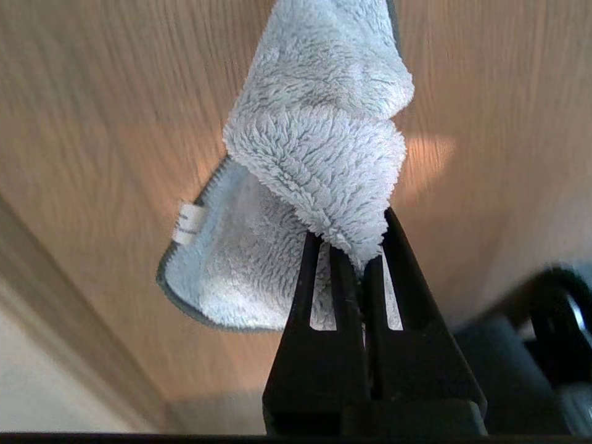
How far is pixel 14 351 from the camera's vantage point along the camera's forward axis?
393 mm

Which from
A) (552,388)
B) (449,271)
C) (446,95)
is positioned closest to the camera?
(446,95)

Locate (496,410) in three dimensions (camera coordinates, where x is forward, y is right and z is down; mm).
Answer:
(391, 201, 190)

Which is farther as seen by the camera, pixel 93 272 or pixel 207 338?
pixel 207 338

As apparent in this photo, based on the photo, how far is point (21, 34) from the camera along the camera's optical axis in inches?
11.04

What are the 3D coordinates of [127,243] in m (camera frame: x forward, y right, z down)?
(0.427, -0.175, 0.022)

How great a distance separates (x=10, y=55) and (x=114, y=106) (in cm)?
6.9

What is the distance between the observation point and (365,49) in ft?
0.473

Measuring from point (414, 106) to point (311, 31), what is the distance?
221mm

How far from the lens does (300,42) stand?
0.141 metres

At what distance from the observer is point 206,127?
1.120 ft

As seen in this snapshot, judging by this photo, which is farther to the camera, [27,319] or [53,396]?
[53,396]

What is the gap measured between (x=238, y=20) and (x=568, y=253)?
18.65 inches

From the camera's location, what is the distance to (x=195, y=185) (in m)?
0.383

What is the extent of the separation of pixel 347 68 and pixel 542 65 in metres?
0.271

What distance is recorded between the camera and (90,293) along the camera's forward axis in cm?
48.1

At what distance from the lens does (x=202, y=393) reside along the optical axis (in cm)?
70.1

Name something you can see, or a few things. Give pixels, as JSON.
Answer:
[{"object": "cloth", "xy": [317, 142]}]
